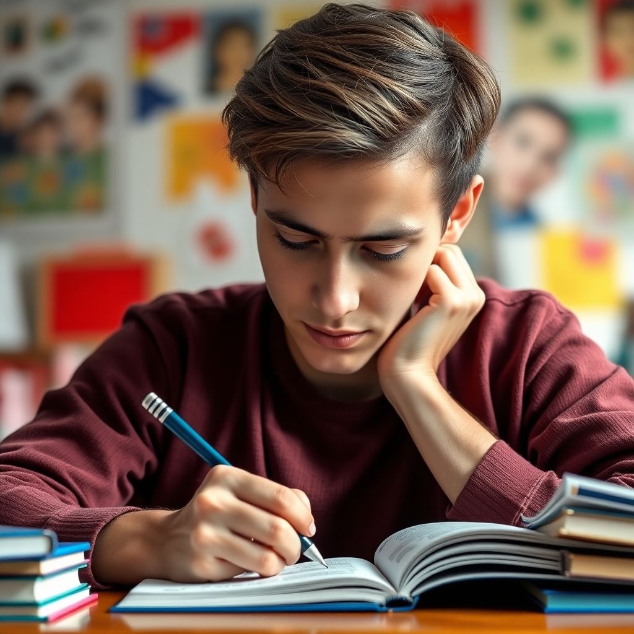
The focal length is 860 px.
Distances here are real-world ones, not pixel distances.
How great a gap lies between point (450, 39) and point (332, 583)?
32.0 inches

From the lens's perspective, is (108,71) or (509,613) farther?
(108,71)

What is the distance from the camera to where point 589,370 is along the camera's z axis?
119cm

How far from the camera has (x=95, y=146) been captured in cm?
359

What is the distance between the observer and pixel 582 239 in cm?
331

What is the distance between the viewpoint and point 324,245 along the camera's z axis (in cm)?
107

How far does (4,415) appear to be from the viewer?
11.0ft

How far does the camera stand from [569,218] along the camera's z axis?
10.9 feet

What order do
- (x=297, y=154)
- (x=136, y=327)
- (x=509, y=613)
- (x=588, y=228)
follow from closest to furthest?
(x=509, y=613) < (x=297, y=154) < (x=136, y=327) < (x=588, y=228)

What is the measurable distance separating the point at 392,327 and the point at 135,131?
2660mm

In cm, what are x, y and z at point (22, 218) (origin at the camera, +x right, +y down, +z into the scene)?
(-125, -42, 364)

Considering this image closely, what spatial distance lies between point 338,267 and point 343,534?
401 mm

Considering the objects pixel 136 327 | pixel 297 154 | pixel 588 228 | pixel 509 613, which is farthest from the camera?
pixel 588 228

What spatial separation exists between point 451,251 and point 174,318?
446 millimetres

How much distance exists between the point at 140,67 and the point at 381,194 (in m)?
2.82

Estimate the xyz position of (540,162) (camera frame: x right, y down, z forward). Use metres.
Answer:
(0.88, -0.60, 3.35)

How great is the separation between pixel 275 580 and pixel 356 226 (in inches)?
16.9

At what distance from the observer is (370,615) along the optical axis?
74 cm

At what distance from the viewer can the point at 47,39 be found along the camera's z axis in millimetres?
3664

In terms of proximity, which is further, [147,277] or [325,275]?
[147,277]

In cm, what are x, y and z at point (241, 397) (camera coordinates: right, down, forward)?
(-11, 12, 129)

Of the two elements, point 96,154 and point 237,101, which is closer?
point 237,101

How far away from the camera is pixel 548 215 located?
3.34 metres
